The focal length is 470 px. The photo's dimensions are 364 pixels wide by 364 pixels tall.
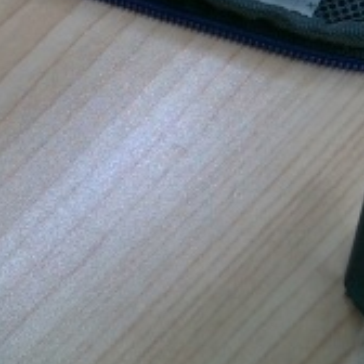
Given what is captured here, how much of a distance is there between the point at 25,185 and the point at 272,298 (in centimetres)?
5.9

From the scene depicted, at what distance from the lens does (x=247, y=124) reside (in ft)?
0.393

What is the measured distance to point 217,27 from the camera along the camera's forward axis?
13.0 centimetres

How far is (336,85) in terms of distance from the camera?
0.130 meters

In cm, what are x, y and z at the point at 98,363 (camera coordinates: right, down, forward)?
(-1.6, 3.5, 8.9)

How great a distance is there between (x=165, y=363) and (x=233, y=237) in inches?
1.21

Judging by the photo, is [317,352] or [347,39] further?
[347,39]

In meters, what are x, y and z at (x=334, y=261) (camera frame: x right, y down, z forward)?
(0.032, 0.017, 0.108)

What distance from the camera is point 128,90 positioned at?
11.8 centimetres

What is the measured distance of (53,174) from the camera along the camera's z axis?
0.104 meters

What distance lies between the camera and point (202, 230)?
10.5cm

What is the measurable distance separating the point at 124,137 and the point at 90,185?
0.049 feet

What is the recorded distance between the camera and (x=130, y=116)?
0.115m

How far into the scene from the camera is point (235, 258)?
0.104m

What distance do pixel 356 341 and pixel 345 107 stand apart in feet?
0.187

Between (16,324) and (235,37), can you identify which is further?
(235,37)

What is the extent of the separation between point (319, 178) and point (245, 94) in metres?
0.027

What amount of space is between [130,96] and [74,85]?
1.4cm

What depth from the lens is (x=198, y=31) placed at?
0.428 ft

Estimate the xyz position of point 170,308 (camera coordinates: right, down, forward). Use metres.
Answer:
(-0.003, 0.026, 0.096)

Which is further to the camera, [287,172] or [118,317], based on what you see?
[287,172]
